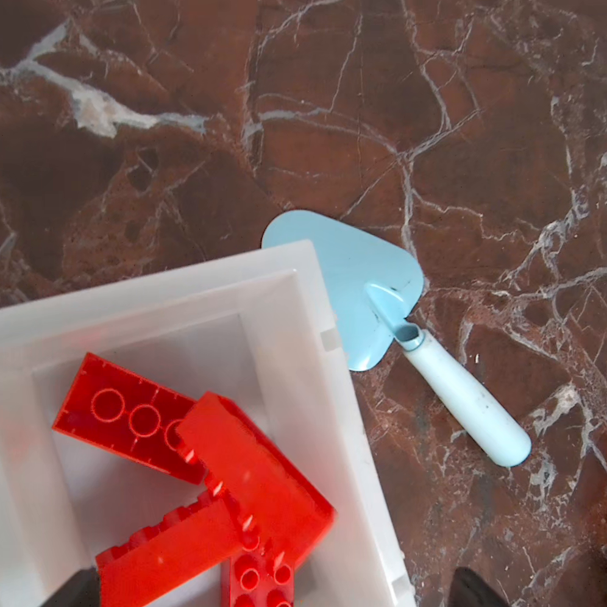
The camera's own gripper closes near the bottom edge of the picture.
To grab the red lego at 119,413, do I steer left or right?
Left.

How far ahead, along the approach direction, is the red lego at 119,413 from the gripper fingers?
Approximately 0.079 m.

